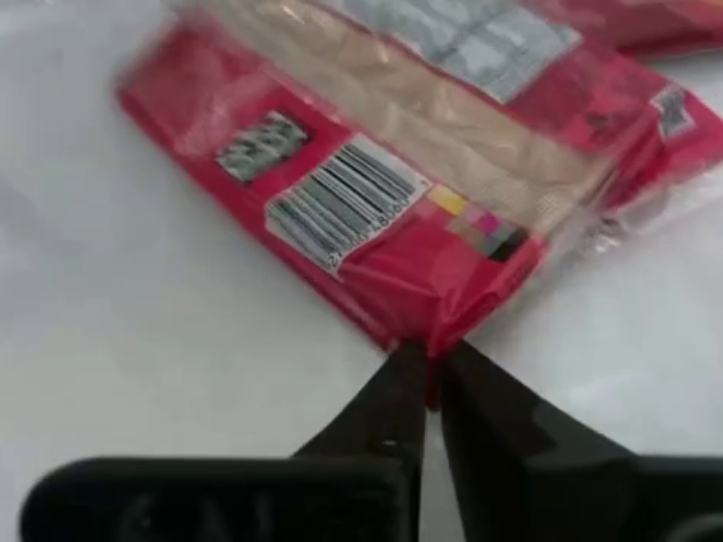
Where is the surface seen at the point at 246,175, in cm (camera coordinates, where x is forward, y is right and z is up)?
(12.8, -3.0, 2.5)

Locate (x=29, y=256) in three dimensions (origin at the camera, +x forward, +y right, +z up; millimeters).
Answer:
(145, -97, 4)

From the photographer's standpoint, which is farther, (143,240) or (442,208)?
(143,240)

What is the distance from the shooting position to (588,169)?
4.37 inches

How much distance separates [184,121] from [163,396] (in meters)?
0.076

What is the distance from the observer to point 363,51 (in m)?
0.142

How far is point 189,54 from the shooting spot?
15.3 centimetres

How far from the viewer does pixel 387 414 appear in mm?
69

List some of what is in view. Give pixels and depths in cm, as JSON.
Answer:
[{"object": "barcode", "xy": [348, 202], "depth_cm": 11.8}]

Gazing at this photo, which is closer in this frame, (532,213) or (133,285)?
(532,213)

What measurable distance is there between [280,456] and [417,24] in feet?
0.408

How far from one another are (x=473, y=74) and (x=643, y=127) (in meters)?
0.045

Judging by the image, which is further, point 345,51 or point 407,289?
point 345,51

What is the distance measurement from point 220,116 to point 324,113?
30mm

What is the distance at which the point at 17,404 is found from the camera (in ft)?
0.410

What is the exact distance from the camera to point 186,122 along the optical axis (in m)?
0.141

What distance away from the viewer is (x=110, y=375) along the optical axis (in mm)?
125

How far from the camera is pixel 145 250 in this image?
0.140m
